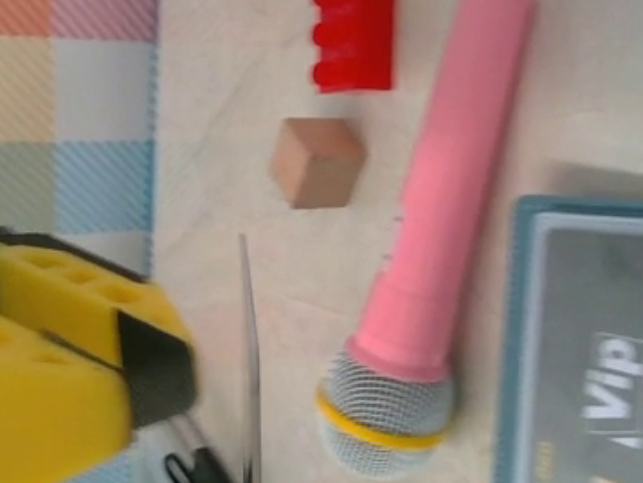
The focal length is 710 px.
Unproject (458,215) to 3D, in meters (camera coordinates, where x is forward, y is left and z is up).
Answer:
(0.243, -0.045, 0.008)

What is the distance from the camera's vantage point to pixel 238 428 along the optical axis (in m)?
0.47

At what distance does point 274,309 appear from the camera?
0.41 m

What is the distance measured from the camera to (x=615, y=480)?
200 millimetres

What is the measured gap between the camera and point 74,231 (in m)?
0.65

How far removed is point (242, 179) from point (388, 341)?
22.0 cm

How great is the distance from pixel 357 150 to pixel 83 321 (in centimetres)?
19.1

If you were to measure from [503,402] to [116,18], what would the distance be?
1.668 ft

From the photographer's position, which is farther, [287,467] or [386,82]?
[287,467]

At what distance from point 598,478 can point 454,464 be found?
0.275 feet

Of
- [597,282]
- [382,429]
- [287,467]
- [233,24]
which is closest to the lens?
[597,282]

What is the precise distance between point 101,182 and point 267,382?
1.028 feet

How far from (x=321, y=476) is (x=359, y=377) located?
0.470 feet

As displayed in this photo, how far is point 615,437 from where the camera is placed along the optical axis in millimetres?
200

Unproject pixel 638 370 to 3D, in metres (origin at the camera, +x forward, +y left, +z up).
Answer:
(0.194, -0.084, -0.035)

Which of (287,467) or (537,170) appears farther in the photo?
(287,467)

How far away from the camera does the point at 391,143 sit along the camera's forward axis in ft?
1.01

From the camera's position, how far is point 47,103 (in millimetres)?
603

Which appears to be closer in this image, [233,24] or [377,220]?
[377,220]

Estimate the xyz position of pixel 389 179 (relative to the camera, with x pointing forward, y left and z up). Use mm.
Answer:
(311, -29, 26)

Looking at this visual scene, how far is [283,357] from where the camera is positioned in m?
0.41

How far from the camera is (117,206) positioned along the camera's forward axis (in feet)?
2.18

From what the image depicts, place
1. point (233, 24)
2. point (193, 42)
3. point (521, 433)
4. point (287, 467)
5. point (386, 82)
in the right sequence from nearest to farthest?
point (521, 433), point (386, 82), point (287, 467), point (233, 24), point (193, 42)
